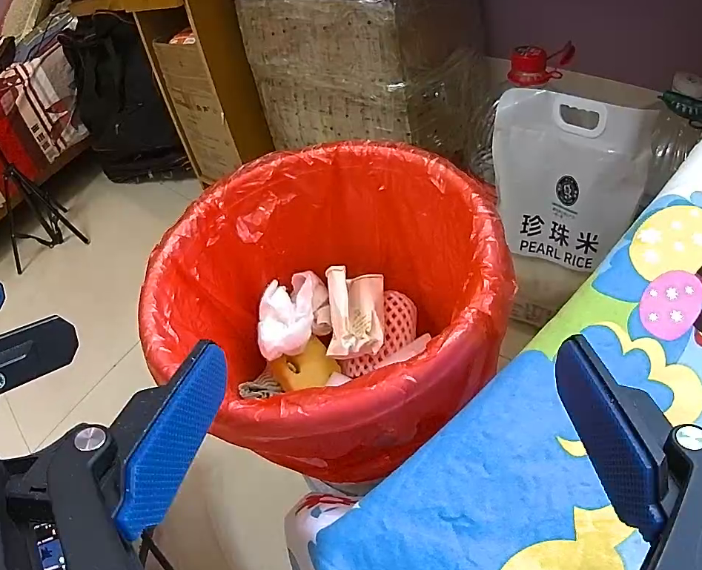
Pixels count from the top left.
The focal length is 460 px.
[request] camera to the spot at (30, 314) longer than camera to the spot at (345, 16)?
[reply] Yes.
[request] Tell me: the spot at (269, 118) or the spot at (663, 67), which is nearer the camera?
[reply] The spot at (663, 67) sits closer.
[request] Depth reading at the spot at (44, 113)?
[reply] The depth is 48.2 in.
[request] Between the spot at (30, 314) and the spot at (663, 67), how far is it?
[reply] About 65.8 in, straight-line.
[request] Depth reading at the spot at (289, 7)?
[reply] 26.8 in, roughly.
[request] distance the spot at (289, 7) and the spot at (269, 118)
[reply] About 11.9 in apart.
